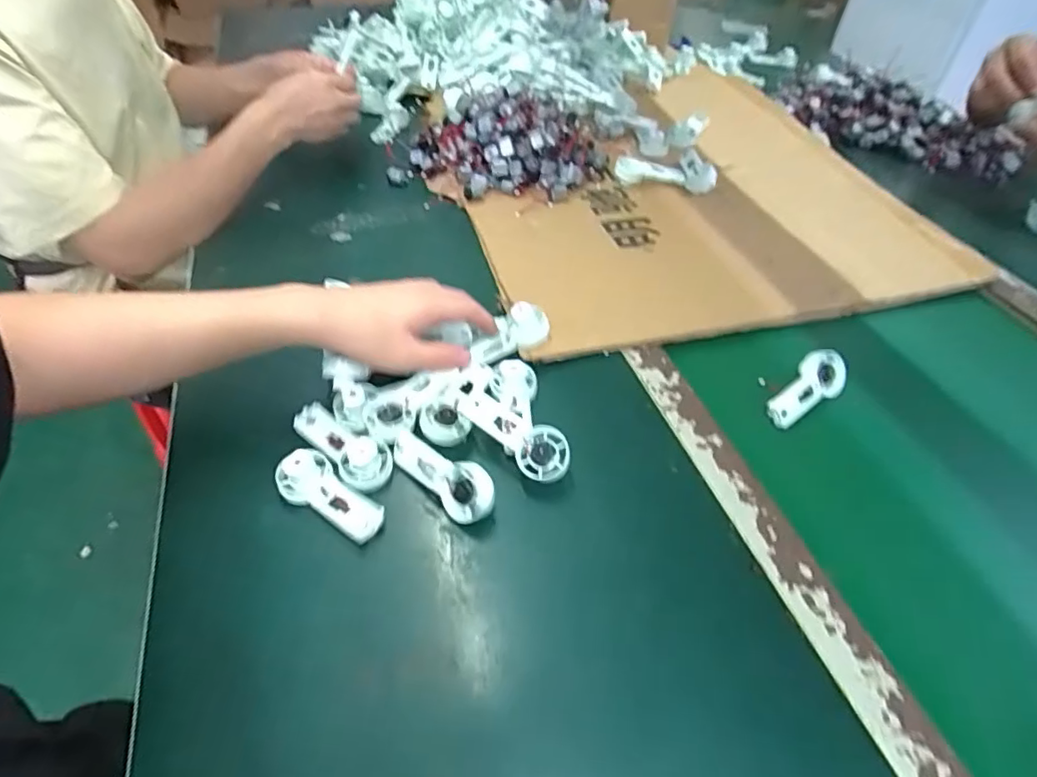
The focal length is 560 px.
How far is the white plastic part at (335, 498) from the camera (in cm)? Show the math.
Edges: (281, 459), (374, 537)
Real span ≈ 8.8 cm
Span in the image = √((374 - 281)² + (537 - 459)²) = 121 px
Distance from the camera = focal length · real span / span in the image = 560 · 8.8 / 121 = 40.7 cm
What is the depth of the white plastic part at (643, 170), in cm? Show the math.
Edges: (614, 162), (717, 175)
Real span ≈ 13.9 cm
Span in the image = √((717 - 614)² + (175 - 162)²) = 104 px
Distance from the camera = focal length · real span / span in the image = 560 · 13.9 / 104 = 74.8 cm
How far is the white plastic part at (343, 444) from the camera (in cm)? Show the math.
Edges: (293, 418), (390, 478)
Real span ≈ 9.0 cm
Span in the image = √((390 - 293)² + (478 - 418)²) = 114 px
Distance from the camera = focal length · real span / span in the image = 560 · 9.0 / 114 = 44.2 cm
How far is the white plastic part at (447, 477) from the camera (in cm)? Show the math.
Edges: (402, 431), (488, 516)
Real span ≈ 9.0 cm
Span in the image = √((488 - 402)² + (516 - 431)²) = 121 px
Distance from the camera = focal length · real span / span in the image = 560 · 9.0 / 121 = 41.7 cm
